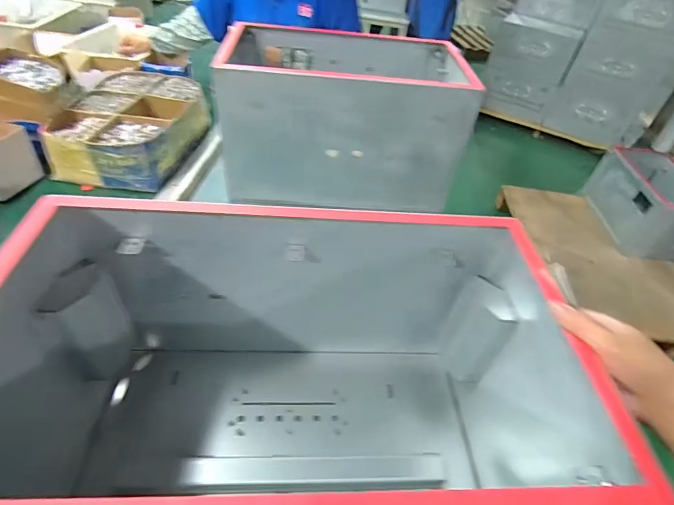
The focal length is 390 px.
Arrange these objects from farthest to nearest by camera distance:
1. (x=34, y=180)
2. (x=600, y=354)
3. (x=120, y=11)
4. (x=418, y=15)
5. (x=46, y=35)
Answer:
(x=418, y=15), (x=120, y=11), (x=46, y=35), (x=34, y=180), (x=600, y=354)

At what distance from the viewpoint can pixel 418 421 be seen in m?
0.596

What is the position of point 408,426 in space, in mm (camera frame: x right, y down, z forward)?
(108, 263, 592)

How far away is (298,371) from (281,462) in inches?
5.45

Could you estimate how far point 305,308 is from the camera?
56.7cm

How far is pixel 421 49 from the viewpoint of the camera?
1006 mm

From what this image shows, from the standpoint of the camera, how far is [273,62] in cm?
106.5

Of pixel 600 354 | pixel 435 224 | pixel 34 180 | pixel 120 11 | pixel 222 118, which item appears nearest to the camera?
pixel 600 354

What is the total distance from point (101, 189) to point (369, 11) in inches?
84.10

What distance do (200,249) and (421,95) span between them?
569 millimetres

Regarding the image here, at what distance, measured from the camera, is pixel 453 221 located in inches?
19.35

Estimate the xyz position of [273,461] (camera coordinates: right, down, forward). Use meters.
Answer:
(-0.087, 0.283, 0.531)

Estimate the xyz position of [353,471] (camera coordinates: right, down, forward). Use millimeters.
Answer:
(23, 306, 548)

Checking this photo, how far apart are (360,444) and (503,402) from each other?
214 mm

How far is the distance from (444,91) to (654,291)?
152.4cm

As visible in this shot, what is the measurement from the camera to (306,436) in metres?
0.564

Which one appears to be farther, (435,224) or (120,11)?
(120,11)

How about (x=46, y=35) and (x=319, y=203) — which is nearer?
(x=319, y=203)

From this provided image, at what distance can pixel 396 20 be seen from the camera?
7.881ft

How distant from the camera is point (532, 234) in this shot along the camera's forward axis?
2.017 m

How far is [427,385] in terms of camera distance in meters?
0.643

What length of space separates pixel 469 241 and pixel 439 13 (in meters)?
2.328

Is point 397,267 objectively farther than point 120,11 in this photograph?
No
